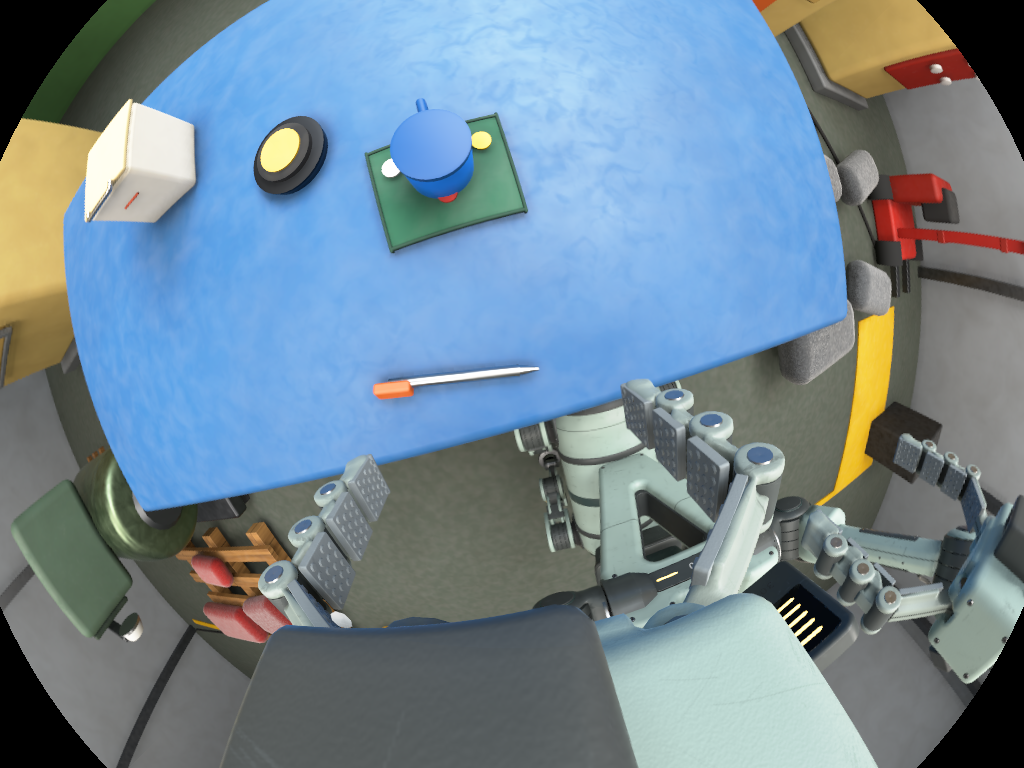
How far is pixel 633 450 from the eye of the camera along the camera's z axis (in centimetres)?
73.8

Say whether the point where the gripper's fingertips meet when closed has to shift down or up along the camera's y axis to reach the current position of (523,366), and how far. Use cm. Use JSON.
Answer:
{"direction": "up", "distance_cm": 4.5}

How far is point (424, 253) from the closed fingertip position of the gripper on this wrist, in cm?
26.8

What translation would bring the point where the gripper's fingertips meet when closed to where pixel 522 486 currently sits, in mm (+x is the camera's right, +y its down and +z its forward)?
(52, 422, 1276)

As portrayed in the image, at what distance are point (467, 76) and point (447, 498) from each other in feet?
4.77

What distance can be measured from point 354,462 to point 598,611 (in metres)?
0.44

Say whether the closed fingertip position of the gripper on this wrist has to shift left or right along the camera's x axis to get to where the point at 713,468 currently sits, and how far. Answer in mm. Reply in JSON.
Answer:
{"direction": "right", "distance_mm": 60}

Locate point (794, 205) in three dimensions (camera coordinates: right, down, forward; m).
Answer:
(0.434, -0.274, 0.335)

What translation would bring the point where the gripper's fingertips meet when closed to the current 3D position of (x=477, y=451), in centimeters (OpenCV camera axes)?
(-13.6, 25.1, 120.9)

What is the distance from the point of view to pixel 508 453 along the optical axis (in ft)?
4.49

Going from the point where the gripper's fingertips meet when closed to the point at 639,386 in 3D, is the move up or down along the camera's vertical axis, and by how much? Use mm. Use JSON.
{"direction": "up", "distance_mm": 25}

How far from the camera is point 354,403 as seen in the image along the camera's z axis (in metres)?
0.38

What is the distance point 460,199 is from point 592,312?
0.631 ft

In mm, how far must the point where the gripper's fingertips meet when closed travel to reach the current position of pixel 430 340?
246

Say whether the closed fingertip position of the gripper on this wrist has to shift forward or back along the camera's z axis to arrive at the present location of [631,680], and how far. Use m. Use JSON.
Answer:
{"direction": "back", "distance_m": 0.121}

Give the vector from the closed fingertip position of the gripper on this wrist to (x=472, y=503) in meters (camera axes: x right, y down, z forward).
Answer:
(-0.171, 0.508, 1.286)

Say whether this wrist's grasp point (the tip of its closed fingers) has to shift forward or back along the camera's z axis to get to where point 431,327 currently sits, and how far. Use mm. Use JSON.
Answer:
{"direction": "forward", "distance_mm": 215}

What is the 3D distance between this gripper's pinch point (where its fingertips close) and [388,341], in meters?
0.26

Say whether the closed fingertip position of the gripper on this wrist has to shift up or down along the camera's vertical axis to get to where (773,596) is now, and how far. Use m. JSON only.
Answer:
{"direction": "down", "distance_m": 0.220}

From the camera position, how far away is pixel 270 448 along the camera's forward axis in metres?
0.39
